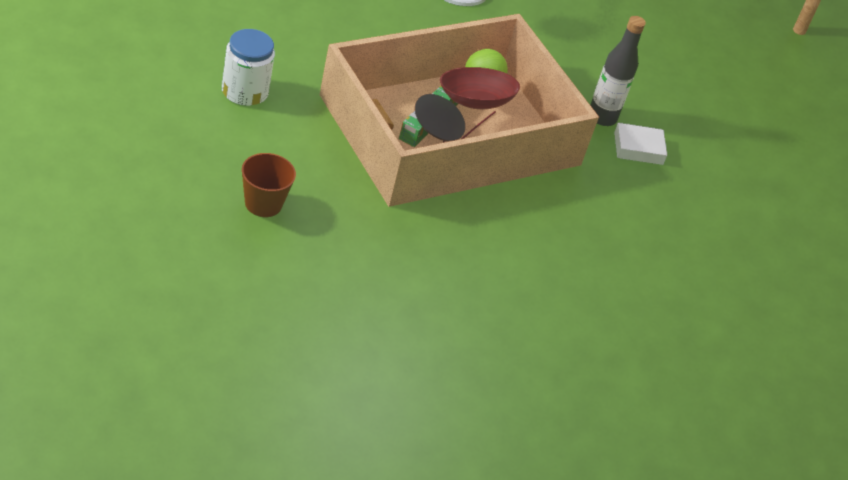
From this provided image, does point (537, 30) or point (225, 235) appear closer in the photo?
point (225, 235)

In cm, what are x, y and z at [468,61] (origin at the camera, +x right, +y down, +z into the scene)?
(8.2, -33.0, 281.9)

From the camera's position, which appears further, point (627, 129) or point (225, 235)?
point (627, 129)

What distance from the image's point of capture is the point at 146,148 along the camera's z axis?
103.55 inches

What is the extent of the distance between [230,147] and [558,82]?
61.5cm

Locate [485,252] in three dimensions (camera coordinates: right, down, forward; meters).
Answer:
(0.105, 0.021, 2.614)

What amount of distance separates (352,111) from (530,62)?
39.0 cm

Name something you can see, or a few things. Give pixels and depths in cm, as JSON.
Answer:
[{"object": "box", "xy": [640, 144], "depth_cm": 285.3}, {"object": "jar", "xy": [248, 67], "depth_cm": 268.5}]

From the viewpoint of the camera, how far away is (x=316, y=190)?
2.639 m

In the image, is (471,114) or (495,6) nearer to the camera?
(471,114)

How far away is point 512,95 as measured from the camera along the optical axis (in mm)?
2695

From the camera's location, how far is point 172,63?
2.797 metres

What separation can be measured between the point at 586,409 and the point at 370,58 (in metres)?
0.790

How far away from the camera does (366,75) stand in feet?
9.240

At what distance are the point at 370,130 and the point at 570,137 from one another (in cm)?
36.8

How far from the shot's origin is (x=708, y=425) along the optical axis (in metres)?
2.440

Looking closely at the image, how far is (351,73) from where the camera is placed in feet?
8.814

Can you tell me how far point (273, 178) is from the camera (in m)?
2.593
